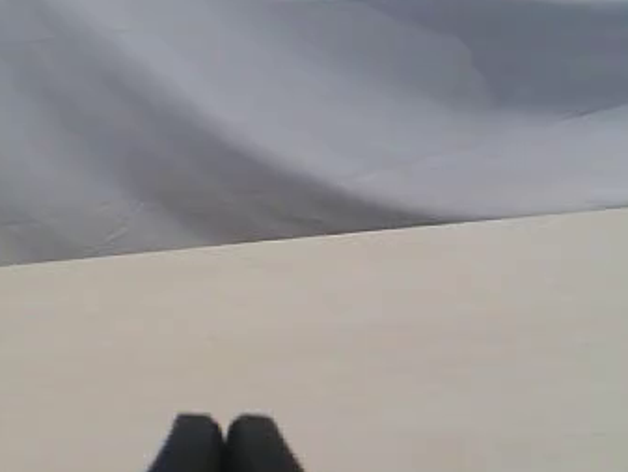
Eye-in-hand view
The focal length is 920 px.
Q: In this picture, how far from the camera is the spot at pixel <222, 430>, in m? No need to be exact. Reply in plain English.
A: In camera coordinates, the spot at pixel <222, 430> has a depth of 0.47 m.
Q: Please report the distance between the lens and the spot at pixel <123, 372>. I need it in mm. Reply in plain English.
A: The spot at pixel <123, 372> lies at roughly 570 mm from the camera.
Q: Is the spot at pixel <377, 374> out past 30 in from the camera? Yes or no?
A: no
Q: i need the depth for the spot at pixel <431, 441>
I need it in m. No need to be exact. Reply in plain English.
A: The distance from the camera to the spot at pixel <431, 441> is 0.49 m.
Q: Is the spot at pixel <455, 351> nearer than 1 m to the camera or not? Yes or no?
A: yes
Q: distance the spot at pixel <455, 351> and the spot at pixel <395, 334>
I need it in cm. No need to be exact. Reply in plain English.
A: A straight line from the spot at pixel <455, 351> to the spot at pixel <395, 334> would be 4 cm long.
